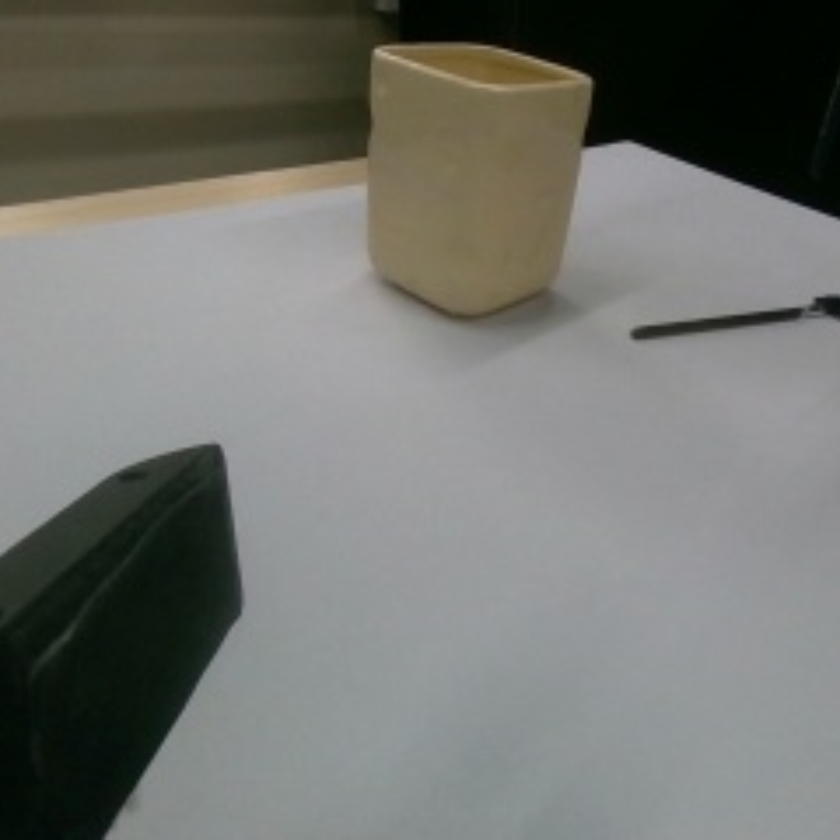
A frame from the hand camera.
In the real world, how wide is the cup in metres? Answer: I'd put it at 0.098 metres.
Please compare the thin black brush and the cup and say which is nearer to the camera. Answer: The cup, by the look of it.
